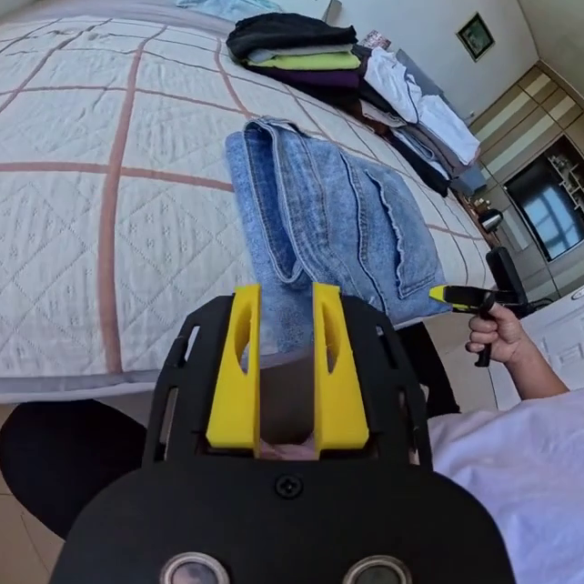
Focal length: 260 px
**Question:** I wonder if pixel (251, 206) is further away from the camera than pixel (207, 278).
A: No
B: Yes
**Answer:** B

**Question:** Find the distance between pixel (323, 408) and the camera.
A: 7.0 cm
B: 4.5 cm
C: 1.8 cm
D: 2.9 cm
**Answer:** A

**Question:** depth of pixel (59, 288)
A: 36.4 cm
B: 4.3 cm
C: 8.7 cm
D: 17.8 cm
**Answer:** D

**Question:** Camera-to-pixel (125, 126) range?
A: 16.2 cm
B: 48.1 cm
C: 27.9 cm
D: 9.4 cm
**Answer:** C

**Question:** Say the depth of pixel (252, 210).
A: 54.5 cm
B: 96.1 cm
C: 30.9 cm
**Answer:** C

